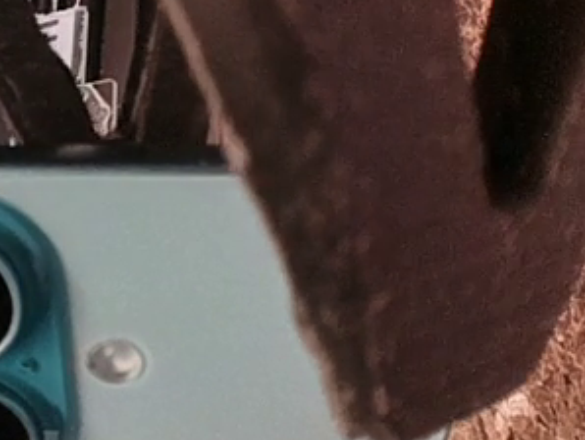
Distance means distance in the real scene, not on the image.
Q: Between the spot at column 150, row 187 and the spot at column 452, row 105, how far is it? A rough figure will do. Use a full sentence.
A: Going straight from the spot at column 452, row 105 to the spot at column 150, row 187 covers 3 cm.
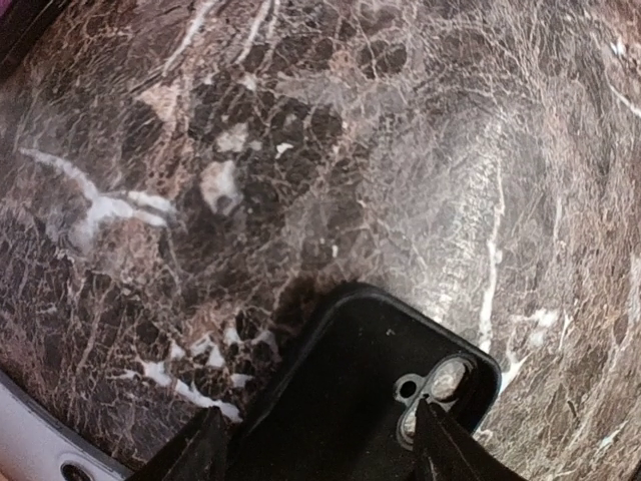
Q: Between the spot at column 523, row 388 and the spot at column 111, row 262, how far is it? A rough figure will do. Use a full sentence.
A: Going straight from the spot at column 111, row 262 to the spot at column 523, row 388 covers 17 cm.
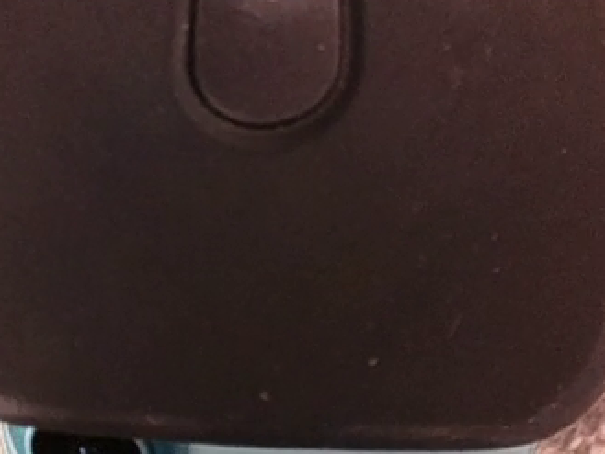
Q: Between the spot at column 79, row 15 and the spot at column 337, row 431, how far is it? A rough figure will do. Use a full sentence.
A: Going straight from the spot at column 337, row 431 to the spot at column 79, row 15 covers 5 cm.
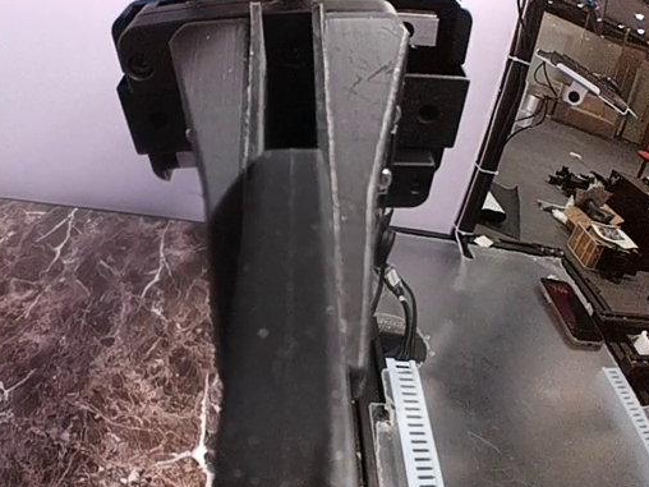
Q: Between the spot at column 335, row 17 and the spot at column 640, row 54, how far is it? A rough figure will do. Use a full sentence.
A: Going straight from the spot at column 640, row 54 to the spot at column 335, row 17 covers 730 cm.
